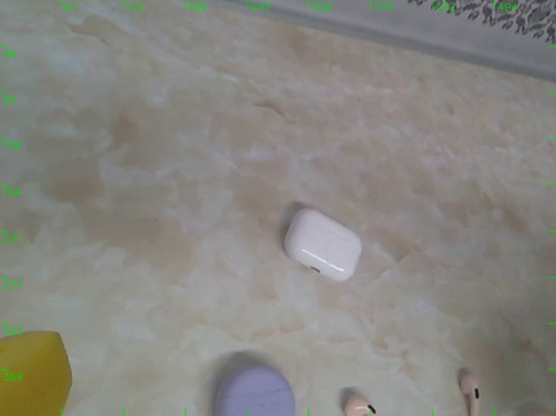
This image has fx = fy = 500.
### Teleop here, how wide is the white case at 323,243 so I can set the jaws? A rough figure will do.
4 centimetres

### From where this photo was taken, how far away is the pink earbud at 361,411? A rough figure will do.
33 centimetres

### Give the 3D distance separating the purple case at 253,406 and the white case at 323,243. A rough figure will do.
12 centimetres

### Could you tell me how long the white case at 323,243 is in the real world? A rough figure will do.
6 centimetres

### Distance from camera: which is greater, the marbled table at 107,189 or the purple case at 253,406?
the marbled table

